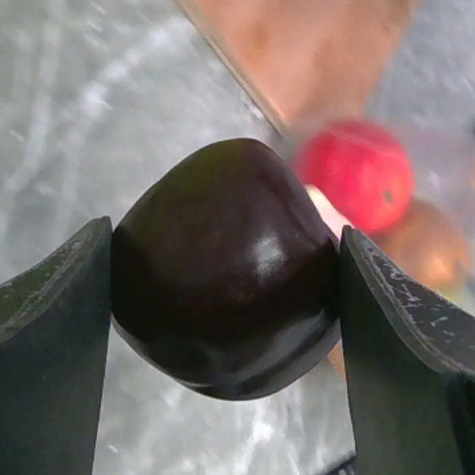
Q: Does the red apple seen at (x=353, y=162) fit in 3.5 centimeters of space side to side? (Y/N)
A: N
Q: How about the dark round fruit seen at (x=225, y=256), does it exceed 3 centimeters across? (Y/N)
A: Y
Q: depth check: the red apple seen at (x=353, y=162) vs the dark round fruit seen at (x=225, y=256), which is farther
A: the red apple
